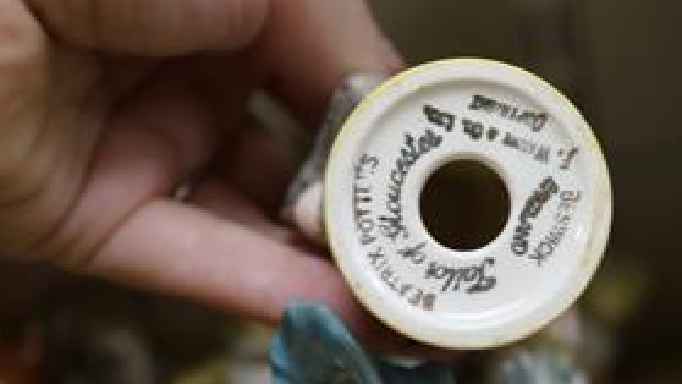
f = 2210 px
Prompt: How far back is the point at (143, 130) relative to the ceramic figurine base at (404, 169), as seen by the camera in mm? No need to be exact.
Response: 87 mm

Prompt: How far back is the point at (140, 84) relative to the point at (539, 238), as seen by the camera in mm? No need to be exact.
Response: 93 mm

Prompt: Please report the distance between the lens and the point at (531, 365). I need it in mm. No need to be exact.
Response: 376 mm

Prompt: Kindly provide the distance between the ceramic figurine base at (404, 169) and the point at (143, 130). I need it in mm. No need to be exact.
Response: 101 mm

